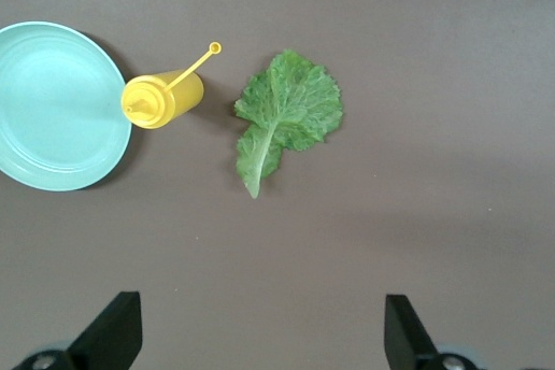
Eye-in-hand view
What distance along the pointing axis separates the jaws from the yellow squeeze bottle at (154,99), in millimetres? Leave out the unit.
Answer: 201
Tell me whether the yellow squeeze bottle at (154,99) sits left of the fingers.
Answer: Yes
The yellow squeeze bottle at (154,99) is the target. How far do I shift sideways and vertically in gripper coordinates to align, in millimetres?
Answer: 106 to the left, 82 up
